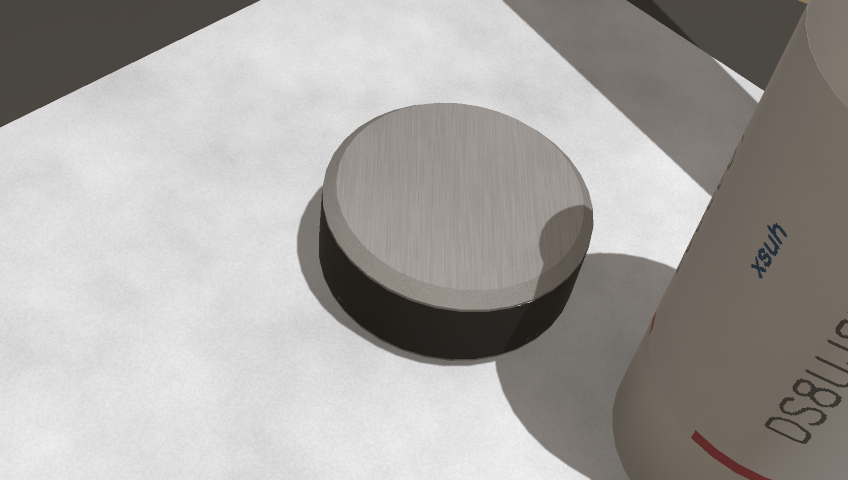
Q1. The can at <452, 230> vs the point at <509, 103>: is the first one nearer the camera?
A1. Yes.

Q2. I'd like to know which is nearer the camera: the point at <435, 154> or the point at <711, 288>.
A2. The point at <711, 288>.

Q3. Relative to the camera, is the point at <290, 244> nearer than the point at <740, 249>?
A3. No.

